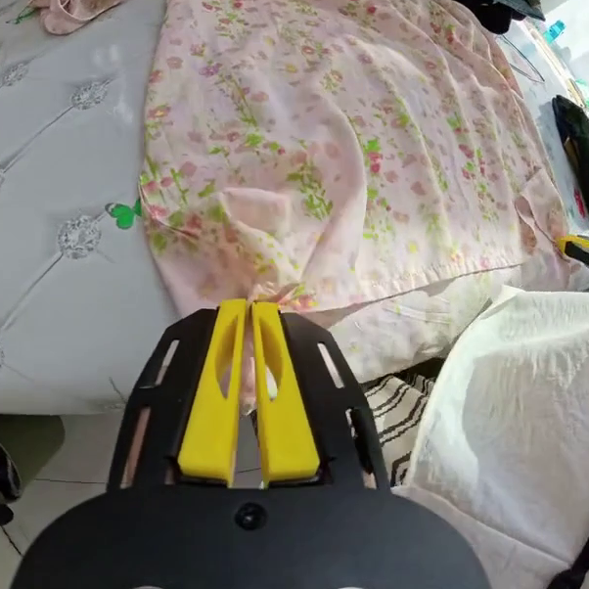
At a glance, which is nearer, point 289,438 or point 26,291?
point 289,438

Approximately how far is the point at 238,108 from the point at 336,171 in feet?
0.301

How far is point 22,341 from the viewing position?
0.409 ft

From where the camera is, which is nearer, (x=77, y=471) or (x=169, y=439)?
(x=169, y=439)

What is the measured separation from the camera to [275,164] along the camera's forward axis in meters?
0.188

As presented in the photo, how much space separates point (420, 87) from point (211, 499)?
0.379 meters

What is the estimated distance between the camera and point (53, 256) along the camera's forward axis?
13.5cm

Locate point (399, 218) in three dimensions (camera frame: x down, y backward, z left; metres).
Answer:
(-0.065, -0.225, -0.091)

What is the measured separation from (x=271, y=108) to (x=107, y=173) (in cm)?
13.5

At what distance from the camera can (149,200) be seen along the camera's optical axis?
158 millimetres

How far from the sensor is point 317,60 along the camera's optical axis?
0.681 feet

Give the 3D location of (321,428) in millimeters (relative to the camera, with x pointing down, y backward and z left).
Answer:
(36, -70, -8)

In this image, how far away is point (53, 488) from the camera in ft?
2.239

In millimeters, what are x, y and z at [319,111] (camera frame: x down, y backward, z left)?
(-152, -202, -25)

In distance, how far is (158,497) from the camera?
0.043m

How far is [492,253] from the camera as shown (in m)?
0.254

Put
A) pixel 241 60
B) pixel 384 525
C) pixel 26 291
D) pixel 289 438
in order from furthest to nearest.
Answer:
pixel 241 60 → pixel 26 291 → pixel 289 438 → pixel 384 525

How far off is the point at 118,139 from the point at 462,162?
0.331 m

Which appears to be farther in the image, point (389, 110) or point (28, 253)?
point (389, 110)

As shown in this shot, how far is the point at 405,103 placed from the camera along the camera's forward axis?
235 mm

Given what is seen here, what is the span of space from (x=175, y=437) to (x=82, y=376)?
0.423ft

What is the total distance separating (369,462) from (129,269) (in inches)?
6.38

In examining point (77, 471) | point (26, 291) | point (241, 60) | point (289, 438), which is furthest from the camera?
point (77, 471)
